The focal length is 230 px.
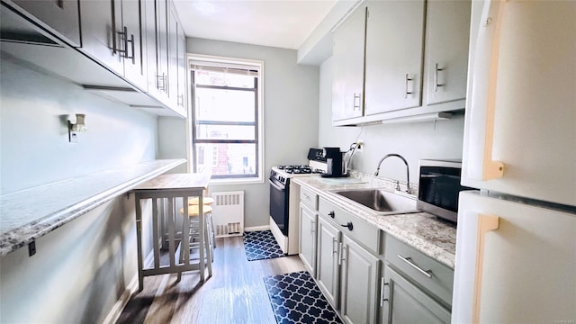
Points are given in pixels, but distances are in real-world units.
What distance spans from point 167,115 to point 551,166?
3103 mm

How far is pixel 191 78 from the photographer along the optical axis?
10.4 feet

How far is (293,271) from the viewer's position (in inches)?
93.0

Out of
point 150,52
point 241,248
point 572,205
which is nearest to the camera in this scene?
point 572,205

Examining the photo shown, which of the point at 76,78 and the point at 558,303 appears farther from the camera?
the point at 76,78

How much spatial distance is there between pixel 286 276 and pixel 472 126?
7.10ft

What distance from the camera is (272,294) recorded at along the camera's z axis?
2012 mm

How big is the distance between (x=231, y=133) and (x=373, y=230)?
2.65m

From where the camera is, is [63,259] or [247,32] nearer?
[63,259]

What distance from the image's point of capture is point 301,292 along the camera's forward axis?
203cm

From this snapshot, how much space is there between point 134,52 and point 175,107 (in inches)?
38.4

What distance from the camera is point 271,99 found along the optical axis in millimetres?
3328

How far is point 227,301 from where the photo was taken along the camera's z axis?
192cm

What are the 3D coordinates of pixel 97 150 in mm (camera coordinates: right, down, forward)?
(-1262, -75, 1535)

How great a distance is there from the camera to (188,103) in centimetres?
310

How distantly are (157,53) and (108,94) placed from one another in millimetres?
472

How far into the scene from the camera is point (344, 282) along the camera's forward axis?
1.57 m

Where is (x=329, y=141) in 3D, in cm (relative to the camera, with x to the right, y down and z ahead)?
(58, -28, 319)

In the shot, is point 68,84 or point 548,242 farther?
point 68,84

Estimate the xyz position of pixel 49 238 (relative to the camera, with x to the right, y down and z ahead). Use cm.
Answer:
(-112, 36, 109)

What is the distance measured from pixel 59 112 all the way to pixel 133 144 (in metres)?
1.03

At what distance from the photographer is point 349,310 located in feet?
4.94

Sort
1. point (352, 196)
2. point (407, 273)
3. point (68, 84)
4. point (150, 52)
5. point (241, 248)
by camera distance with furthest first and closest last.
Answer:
point (241, 248) → point (352, 196) → point (150, 52) → point (68, 84) → point (407, 273)
